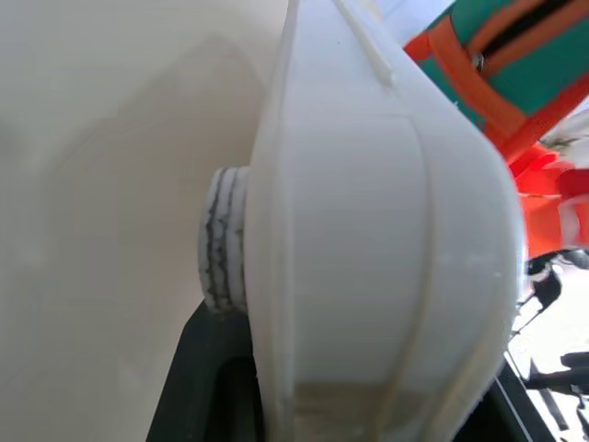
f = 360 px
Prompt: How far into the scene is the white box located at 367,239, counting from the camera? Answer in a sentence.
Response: It's roughly 5.6 cm from the lens.

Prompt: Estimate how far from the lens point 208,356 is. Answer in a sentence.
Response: That's 6.3 cm.

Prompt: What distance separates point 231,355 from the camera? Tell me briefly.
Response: Approximately 6.4 cm.

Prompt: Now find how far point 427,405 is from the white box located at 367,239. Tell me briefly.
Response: ~3.1 cm

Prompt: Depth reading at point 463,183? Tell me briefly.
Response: Somewhere near 5.9 cm.

